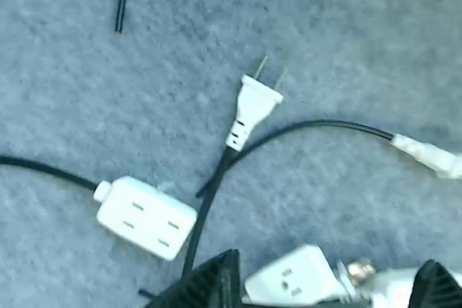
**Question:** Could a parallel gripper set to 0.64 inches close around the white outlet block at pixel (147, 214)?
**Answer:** No

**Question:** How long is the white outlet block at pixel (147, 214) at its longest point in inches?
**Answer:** 2

